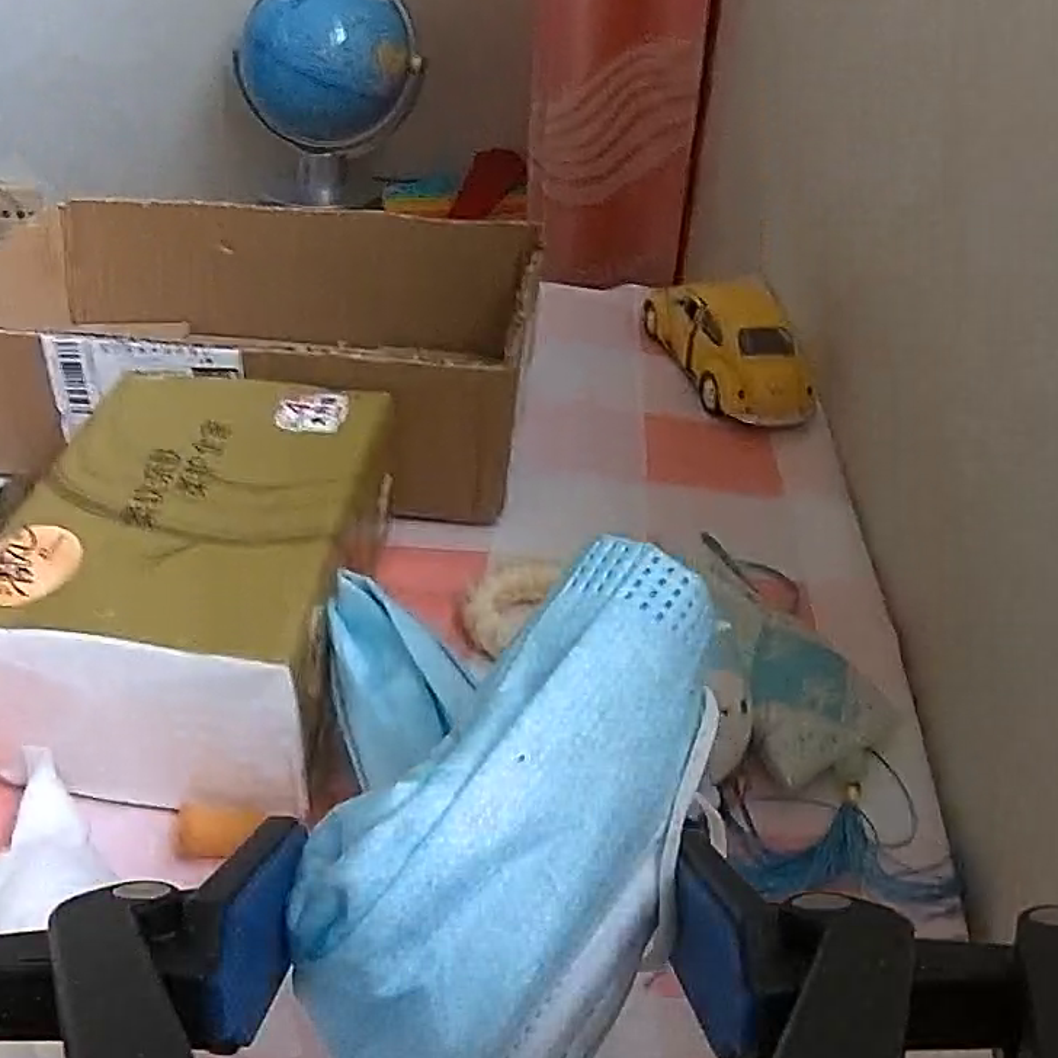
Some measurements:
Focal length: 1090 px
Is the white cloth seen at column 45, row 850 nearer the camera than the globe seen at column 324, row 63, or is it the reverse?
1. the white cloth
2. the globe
1. the white cloth
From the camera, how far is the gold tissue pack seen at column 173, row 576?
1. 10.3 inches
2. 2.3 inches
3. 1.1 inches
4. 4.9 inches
1. 10.3 inches
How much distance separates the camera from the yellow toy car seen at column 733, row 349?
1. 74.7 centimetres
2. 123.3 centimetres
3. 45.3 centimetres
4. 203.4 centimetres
3. 45.3 centimetres
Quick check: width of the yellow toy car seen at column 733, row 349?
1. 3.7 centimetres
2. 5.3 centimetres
2. 5.3 centimetres
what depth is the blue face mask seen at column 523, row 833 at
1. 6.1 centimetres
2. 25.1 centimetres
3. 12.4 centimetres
3. 12.4 centimetres
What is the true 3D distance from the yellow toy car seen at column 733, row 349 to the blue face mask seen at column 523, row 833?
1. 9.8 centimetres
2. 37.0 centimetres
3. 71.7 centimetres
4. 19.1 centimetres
2. 37.0 centimetres
